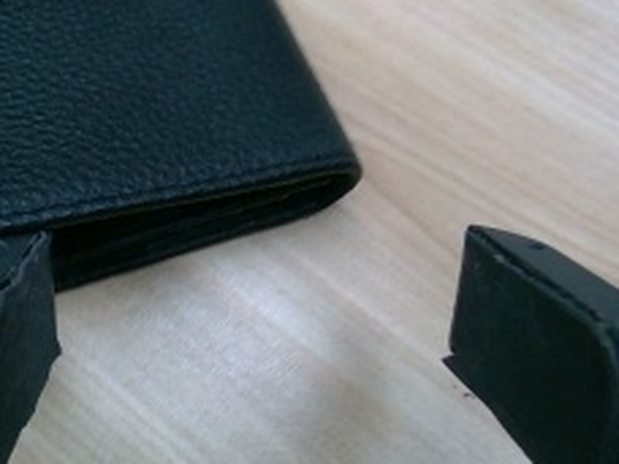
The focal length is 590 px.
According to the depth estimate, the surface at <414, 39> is 0.163 meters from the camera.
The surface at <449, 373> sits 0.130 meters from the camera.
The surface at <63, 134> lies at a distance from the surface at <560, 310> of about 0.088 meters.
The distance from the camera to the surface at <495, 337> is 0.091 meters.
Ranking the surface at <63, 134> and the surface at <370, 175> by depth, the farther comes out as the surface at <370, 175>.
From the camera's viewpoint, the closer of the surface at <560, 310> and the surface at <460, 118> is the surface at <560, 310>.
